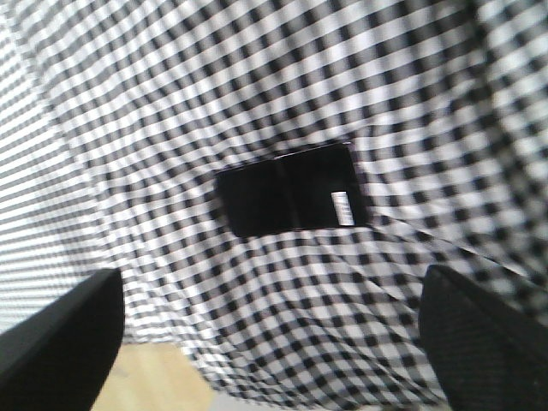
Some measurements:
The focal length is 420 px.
Input: What is the distance between the camera and the phone seen at (291, 201)? Roughly is fine.
Output: I'd say 40 cm.
Input: The phone seen at (291, 201): left or right of the hand?
Output: Confirmed: right.
